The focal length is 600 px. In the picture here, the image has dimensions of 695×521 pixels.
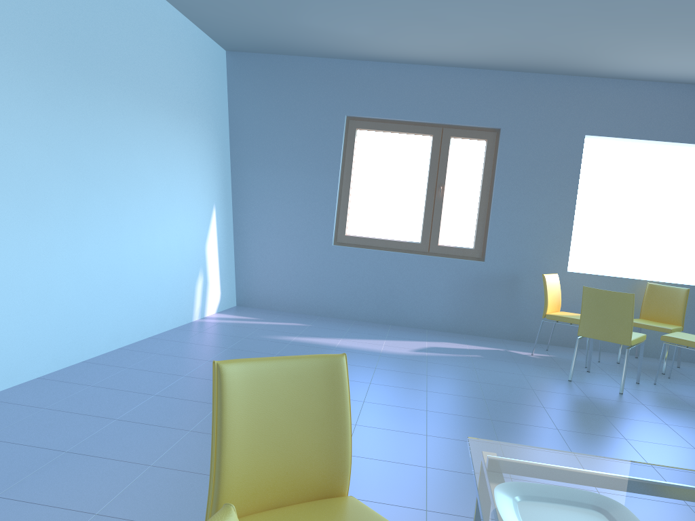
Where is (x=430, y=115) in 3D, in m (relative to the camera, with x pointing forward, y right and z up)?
(5.69, 0.79, 1.37)

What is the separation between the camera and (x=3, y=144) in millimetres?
2792

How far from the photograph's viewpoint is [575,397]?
12.9ft

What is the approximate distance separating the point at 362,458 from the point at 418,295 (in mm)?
3329

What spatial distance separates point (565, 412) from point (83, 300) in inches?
115

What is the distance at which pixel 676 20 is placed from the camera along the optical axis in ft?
12.8

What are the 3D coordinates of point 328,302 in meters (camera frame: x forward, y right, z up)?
(5.94, -0.18, -0.41)

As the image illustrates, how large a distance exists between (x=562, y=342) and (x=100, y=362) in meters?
4.07

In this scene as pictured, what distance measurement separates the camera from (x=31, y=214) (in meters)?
3.03

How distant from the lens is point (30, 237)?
3036 millimetres

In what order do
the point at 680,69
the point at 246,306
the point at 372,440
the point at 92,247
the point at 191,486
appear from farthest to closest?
the point at 246,306
the point at 680,69
the point at 92,247
the point at 372,440
the point at 191,486

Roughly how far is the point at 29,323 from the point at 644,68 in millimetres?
4946

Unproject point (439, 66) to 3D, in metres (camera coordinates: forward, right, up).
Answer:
(5.66, 0.86, 1.82)

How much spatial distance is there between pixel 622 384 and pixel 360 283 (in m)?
2.55

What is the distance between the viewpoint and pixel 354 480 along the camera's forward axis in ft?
7.78

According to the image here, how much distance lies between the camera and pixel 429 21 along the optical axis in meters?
4.41

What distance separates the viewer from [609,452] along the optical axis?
2978 mm

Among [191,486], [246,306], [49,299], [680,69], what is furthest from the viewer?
[246,306]

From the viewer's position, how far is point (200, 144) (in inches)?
205

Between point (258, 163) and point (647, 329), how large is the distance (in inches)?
157

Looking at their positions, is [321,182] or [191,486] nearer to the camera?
[191,486]

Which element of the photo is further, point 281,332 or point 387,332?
point 387,332

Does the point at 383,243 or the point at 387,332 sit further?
the point at 383,243
